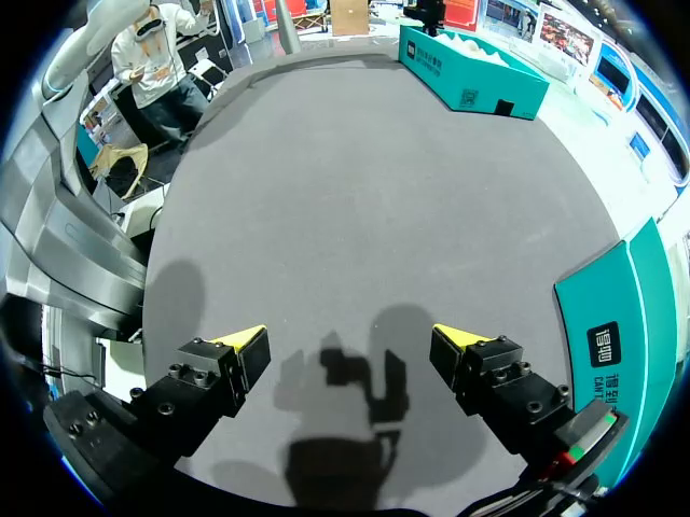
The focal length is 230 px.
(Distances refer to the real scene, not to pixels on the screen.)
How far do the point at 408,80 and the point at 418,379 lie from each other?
64.8cm

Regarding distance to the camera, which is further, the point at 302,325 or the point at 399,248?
the point at 399,248

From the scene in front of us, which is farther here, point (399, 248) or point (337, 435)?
point (399, 248)

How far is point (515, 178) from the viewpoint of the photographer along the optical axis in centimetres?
31.0

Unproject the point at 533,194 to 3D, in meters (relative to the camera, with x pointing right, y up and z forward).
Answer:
(0.316, 0.092, 0.294)

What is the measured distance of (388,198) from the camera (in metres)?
0.300

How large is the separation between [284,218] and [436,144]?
0.279 meters

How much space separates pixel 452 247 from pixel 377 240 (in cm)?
9.4

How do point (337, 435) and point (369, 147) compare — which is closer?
point (337, 435)

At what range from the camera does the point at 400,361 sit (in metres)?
0.212

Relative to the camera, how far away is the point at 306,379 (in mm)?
208

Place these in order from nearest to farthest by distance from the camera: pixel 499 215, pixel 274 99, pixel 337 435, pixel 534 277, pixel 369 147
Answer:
1. pixel 337 435
2. pixel 534 277
3. pixel 499 215
4. pixel 369 147
5. pixel 274 99

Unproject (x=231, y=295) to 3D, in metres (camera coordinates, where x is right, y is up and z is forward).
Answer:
(-0.147, -0.060, 0.252)

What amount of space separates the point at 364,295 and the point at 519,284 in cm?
20.2

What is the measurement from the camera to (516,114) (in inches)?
15.36

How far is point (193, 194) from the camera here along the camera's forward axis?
1.097 ft

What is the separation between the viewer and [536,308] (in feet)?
0.711

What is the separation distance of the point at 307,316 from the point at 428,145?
324 mm

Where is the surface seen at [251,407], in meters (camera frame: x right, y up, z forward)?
(-0.110, -0.179, 0.192)

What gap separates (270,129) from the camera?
1.294ft

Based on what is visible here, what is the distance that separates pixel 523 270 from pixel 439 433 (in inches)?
8.97

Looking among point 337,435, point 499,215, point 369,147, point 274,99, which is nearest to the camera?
point 337,435

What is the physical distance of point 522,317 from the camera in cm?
21.5
